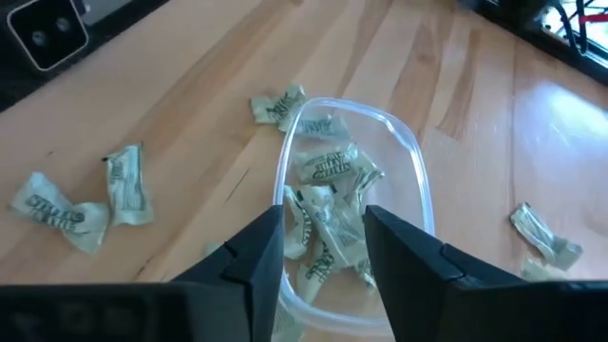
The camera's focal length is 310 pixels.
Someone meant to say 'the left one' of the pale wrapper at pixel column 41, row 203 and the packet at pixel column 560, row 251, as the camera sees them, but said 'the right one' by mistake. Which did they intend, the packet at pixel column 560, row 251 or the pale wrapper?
the pale wrapper
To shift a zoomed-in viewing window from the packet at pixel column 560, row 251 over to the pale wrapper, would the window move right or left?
left
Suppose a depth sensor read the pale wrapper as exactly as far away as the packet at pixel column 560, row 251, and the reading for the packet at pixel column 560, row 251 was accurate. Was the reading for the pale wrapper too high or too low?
too high
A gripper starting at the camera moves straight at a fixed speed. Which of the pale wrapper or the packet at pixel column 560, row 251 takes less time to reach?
the pale wrapper
